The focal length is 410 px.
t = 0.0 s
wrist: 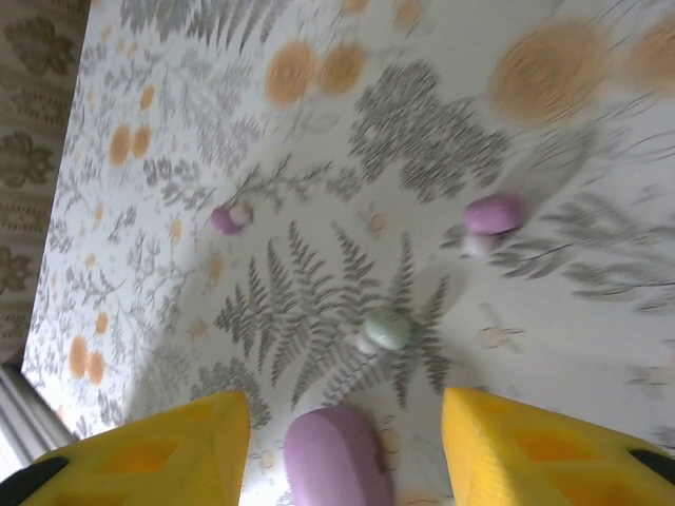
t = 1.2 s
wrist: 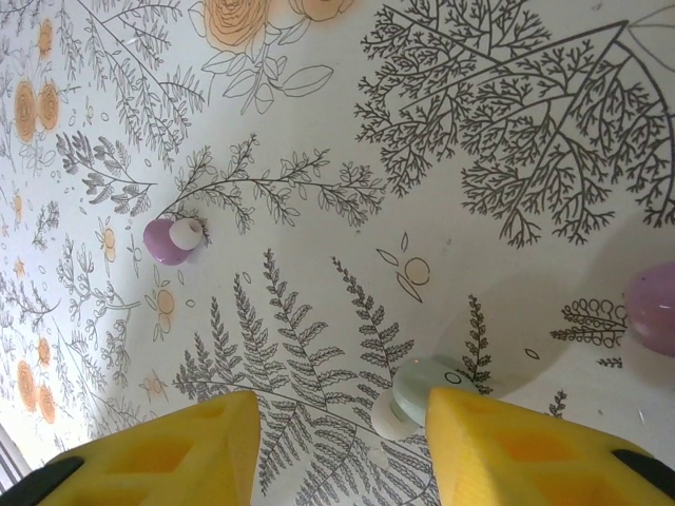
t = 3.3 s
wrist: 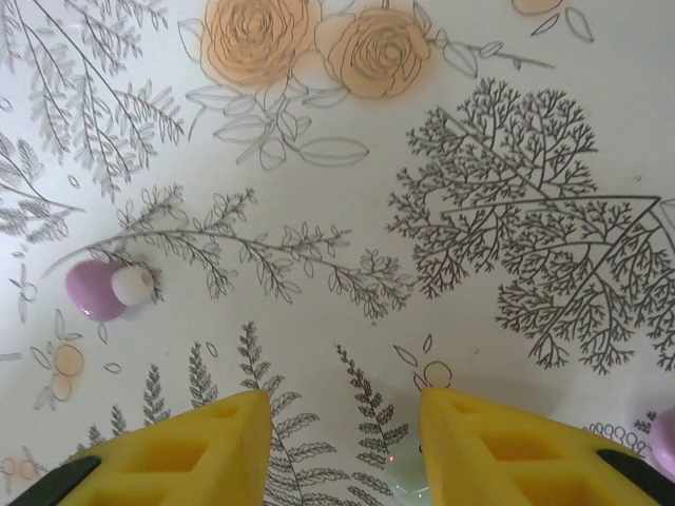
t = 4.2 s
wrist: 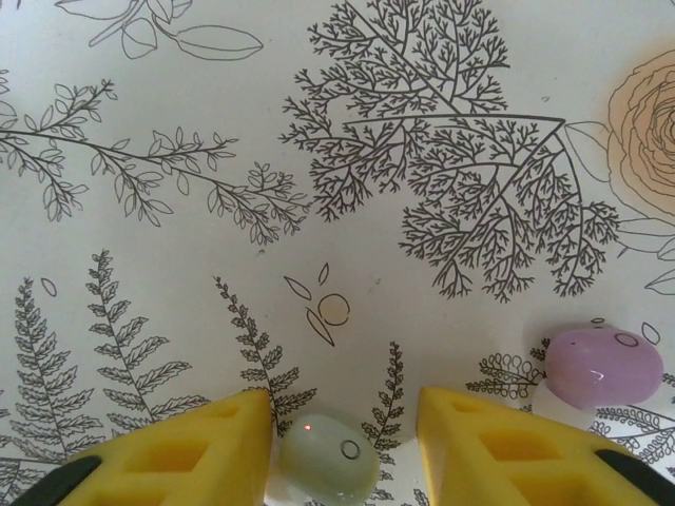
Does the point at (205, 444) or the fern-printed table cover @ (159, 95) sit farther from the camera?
fern-printed table cover @ (159, 95)
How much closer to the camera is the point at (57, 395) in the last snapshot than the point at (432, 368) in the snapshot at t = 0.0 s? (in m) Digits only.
0.078
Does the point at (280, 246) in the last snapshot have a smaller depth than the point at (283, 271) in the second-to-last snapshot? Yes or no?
yes
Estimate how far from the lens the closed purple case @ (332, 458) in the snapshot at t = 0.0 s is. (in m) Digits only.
0.168
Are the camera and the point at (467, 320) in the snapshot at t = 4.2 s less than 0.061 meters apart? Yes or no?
no
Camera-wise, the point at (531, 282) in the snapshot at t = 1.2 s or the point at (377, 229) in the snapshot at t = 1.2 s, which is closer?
point at (531, 282) in the snapshot at t = 1.2 s
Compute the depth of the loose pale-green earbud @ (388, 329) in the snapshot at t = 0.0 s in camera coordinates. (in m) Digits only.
0.175
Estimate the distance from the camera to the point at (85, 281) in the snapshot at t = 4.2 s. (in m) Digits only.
0.097
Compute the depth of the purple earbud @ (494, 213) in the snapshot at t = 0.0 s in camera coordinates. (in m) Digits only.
0.152
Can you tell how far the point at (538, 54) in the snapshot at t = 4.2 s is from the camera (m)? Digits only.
0.094
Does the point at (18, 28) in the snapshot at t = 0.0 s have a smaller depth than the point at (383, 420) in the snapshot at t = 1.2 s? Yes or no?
no
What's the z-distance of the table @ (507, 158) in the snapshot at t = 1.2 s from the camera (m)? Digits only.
0.094
